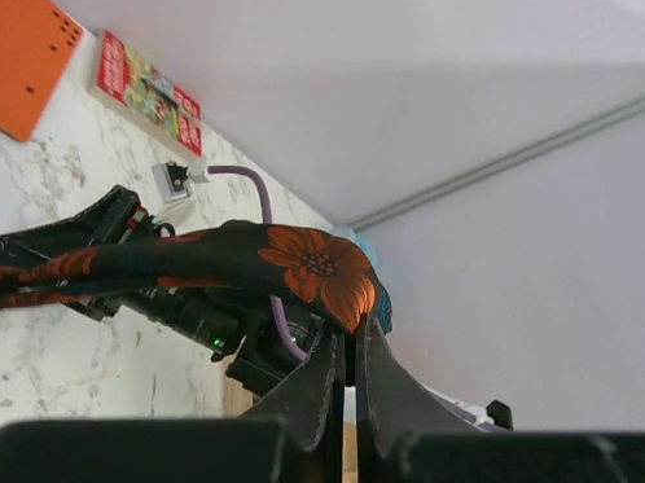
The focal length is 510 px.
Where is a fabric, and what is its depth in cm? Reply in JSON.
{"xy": [312, 268], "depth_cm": 14.6}
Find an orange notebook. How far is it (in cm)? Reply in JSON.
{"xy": [7, 39], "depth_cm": 61.0}
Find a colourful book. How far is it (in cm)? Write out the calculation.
Position in the image: (127, 84)
Edge pixels: (98, 61), (201, 140)
Apparent size = √((201 - 98)² + (140 - 61)²) = 130 px
Real size ≈ 19.4 cm
Distance from the camera = focal length × real size / apparent size = 510 × 19.4 / 130 = 76.1 cm
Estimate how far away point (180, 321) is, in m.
0.43
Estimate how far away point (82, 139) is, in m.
0.68
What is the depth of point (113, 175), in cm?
70.3
